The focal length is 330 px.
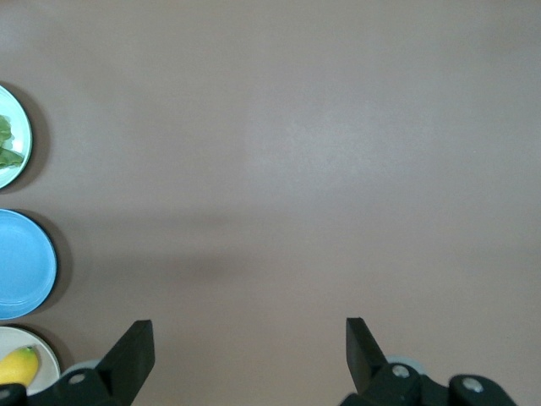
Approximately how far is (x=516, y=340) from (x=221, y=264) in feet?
1.871

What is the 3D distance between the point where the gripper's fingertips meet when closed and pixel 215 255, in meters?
0.441

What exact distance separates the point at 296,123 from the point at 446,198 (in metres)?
0.302

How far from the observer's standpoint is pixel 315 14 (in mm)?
561

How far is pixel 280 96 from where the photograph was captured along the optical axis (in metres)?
0.572

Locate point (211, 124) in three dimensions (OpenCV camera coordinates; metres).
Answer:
(-0.107, -0.140, 0.576)

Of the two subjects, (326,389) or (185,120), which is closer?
(185,120)

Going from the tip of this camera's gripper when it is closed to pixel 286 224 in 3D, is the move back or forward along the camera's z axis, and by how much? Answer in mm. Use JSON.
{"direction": "forward", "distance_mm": 426}

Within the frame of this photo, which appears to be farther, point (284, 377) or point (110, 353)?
point (284, 377)

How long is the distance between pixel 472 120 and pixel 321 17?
1.059 feet

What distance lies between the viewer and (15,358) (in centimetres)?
56.8

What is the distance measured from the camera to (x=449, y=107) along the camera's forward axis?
574 mm

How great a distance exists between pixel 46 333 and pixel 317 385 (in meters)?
0.517

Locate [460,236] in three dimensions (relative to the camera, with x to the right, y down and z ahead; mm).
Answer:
(342, 58, 593)

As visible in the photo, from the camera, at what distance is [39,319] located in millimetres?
602

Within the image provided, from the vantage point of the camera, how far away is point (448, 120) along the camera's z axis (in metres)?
0.576

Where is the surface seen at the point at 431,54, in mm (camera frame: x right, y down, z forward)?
(278, -262, 567)

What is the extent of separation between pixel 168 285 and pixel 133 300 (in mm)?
71

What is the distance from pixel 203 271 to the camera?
59.6 cm

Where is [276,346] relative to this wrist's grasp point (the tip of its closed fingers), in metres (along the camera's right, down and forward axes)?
(0.019, 0.205, 0.444)

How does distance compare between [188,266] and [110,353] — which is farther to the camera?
[188,266]

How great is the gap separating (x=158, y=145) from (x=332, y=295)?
0.415 m

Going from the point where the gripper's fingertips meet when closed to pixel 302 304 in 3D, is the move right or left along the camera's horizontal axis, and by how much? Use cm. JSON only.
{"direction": "right", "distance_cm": 6.5}

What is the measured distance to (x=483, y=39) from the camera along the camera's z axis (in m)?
0.565

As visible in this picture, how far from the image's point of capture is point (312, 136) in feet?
1.895
